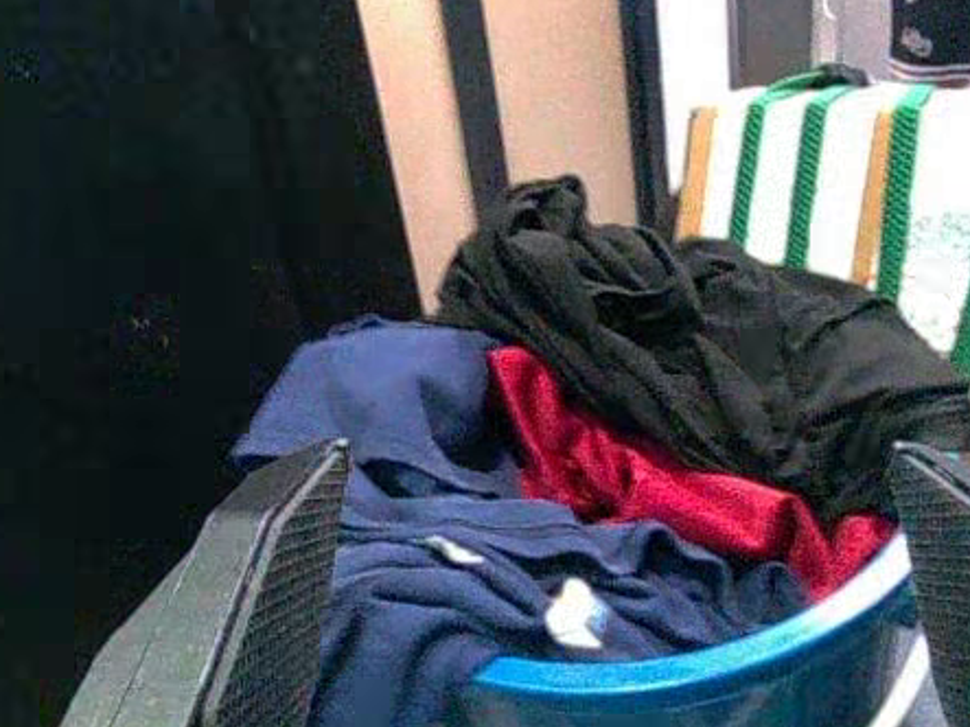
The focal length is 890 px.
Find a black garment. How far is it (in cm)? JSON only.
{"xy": [780, 375], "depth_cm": 45.1}
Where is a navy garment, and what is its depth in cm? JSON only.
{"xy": [454, 566], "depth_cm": 33.6}
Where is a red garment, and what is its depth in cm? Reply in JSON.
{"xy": [605, 474], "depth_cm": 43.7}
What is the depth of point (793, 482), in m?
0.422
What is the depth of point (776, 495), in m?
0.409
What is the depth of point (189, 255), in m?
0.577
